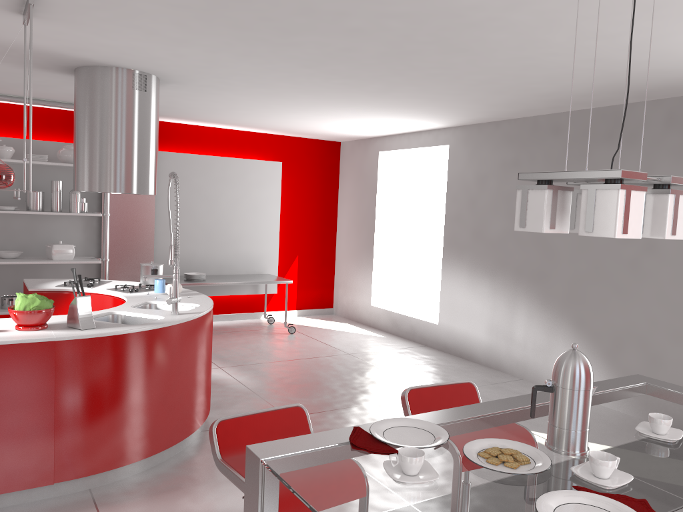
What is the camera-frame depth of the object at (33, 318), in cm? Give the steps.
Opposite edges: (7, 308), (54, 311)
True size across the view ≈ 25.4 cm
Size in pixels = √((54 - 7)² + (311 - 308)²) = 47 px
Focal length ≈ 590 px
Distance = focal length × true size / size in pixels = 590 × 25.4 / 47 = 318.9 cm
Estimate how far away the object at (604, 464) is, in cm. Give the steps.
Opposite edges: (588, 459), (620, 459)
True size across the view ≈ 7.5 cm
Size in pixels = 620 - 588 = 32 px
Distance = focal length × true size / size in pixels = 590 × 7.5 / 32 = 138.3 cm
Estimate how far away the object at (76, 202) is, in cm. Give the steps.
Opposite edges: (75, 190), (75, 213)
True size across the view ≈ 24.1 cm
Size in pixels = 213 - 190 = 23 px
Distance = focal length × true size / size in pixels = 590 × 24.1 / 23 = 618.2 cm
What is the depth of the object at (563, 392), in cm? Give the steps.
Opposite edges: (574, 343), (565, 455)
True size across the view ≈ 29.8 cm
Size in pixels = √((574 - 565)² + (455 - 343)²) = 112 px
Distance = focal length × true size / size in pixels = 590 × 29.8 / 112 = 157.0 cm
